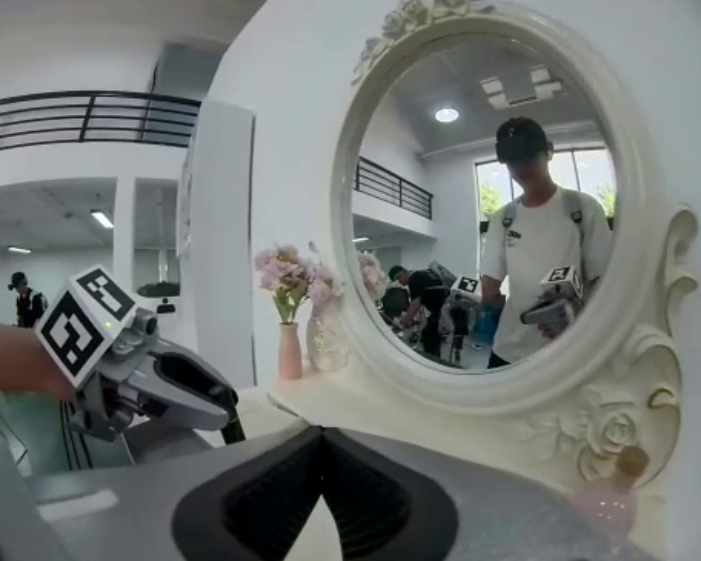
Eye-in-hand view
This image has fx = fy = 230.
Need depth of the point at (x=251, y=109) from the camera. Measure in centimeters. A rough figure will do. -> Around 94 centimeters
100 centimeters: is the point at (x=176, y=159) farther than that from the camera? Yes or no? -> Yes
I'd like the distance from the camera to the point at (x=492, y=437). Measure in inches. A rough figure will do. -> Around 10 inches
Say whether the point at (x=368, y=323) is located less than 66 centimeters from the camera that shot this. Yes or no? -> Yes
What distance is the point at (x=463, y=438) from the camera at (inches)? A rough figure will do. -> Around 11 inches
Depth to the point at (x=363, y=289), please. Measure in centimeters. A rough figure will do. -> Around 49 centimeters
